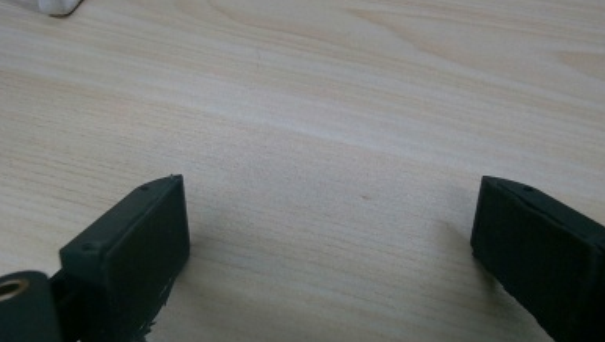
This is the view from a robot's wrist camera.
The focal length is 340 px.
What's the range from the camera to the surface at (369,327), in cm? Approximately 9.1 centimetres
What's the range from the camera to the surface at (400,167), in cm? Approximately 11.4 centimetres
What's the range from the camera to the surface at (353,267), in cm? Approximately 9.8 centimetres
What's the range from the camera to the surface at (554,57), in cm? Approximately 13.9 centimetres
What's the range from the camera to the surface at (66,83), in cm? Approximately 12.9 centimetres
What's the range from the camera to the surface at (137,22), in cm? Approximately 14.7 centimetres
